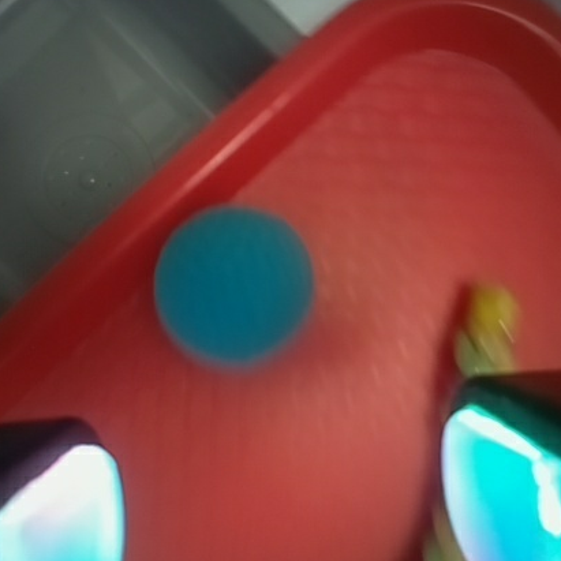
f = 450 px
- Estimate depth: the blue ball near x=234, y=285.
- 11 cm, roughly.
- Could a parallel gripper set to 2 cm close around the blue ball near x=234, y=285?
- No
